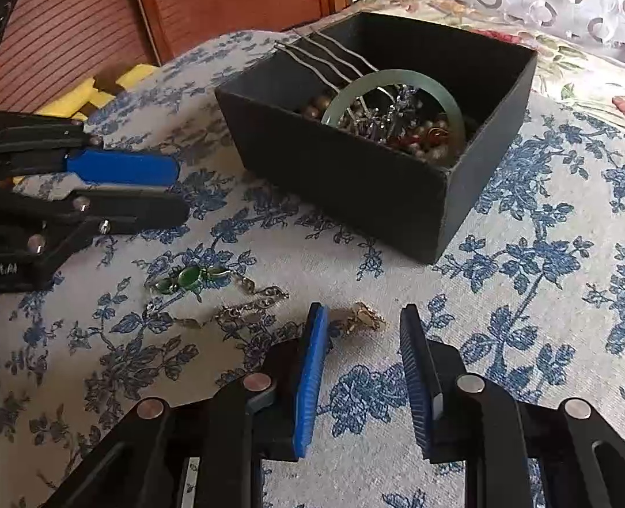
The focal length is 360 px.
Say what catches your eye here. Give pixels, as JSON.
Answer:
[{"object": "gold chain", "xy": [250, 303]}, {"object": "bangle", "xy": [394, 78]}]

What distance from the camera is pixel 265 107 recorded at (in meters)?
0.143

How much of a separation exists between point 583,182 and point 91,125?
43.6 centimetres

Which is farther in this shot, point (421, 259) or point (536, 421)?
point (421, 259)

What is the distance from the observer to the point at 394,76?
0.499ft

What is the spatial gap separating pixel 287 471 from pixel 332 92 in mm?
220

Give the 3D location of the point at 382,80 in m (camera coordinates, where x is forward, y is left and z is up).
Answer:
(0.156, -0.032, 0.084)

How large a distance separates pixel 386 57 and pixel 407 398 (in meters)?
0.209

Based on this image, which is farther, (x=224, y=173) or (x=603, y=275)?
(x=224, y=173)

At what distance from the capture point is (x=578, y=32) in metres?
1.190

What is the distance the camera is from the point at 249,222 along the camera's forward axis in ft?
0.606

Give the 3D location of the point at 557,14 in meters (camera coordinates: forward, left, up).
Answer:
(1.195, -1.239, 1.251)

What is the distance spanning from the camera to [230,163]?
21.7cm

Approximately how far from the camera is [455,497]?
0.310ft

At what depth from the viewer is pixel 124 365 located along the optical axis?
0.149 m

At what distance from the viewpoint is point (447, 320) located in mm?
134

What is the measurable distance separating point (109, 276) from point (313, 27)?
1.049m

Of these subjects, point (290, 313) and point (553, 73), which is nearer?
point (290, 313)
